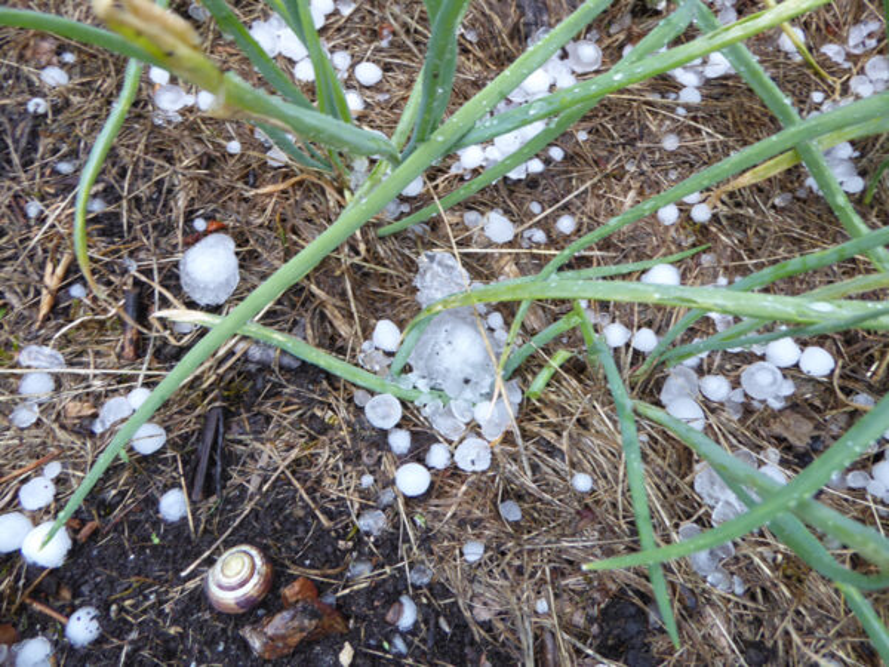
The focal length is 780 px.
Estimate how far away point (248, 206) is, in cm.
27.1
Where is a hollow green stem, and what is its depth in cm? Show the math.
Pixel: (633, 464)
Opposite edges: (580, 304), (677, 645)
Apparent span = √((677 - 580)² + (645 - 304)²) = 355 px
Real span ≈ 9.8 cm
Distance from the camera = focal length × real span / apparent span = 780 × 9.8 / 355 = 21.5 cm
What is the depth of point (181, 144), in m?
0.275
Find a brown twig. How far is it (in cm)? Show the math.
Pixel: (131, 325)
Opposite edges: (129, 360), (132, 286)
Apparent span = √((132 - 129)² + (360 - 286)²) = 74 px
Real span ≈ 2.5 cm
Distance from the camera = focal length × real span / apparent span = 780 × 2.5 / 74 = 26.4 cm
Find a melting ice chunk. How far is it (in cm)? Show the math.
Pixel: (455, 356)
Opposite edges: (436, 317), (476, 402)
Apparent span = √((476 - 436)² + (402 - 317)²) = 94 px
Real span ≈ 3.1 cm
Distance from the camera = focal length × real span / apparent span = 780 × 3.1 / 94 = 25.7 cm
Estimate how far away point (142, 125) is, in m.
0.277
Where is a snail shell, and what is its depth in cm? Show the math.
Pixel: (239, 580)
Opposite edges: (215, 608), (261, 552)
Apparent span = √((261 - 215)² + (608 - 552)²) = 72 px
Real span ≈ 2.2 cm
Distance from the camera = focal length × real span / apparent span = 780 × 2.2 / 72 = 23.8 cm
